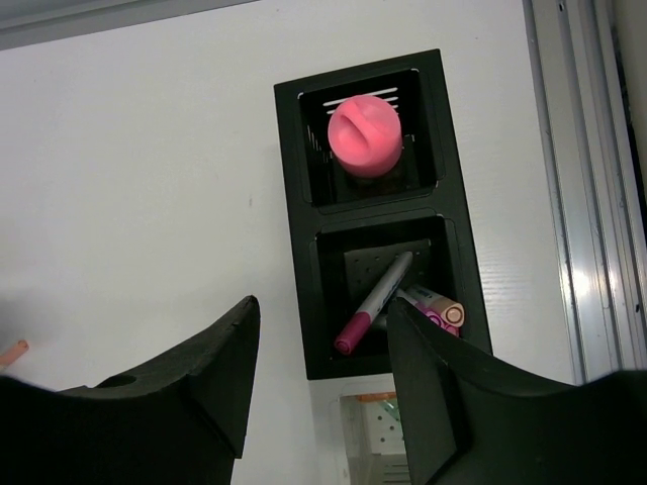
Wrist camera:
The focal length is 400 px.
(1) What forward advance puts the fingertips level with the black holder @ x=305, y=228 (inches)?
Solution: Around 3.4 inches to go.
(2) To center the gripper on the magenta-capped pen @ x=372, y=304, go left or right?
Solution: Confirmed: right.
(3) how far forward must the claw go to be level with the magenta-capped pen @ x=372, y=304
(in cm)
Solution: 5.8 centimetres.
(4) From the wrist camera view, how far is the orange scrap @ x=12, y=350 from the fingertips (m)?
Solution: The orange scrap @ x=12, y=350 is 0.433 metres away.
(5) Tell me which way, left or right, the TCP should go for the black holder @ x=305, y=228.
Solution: Left for the black holder @ x=305, y=228.
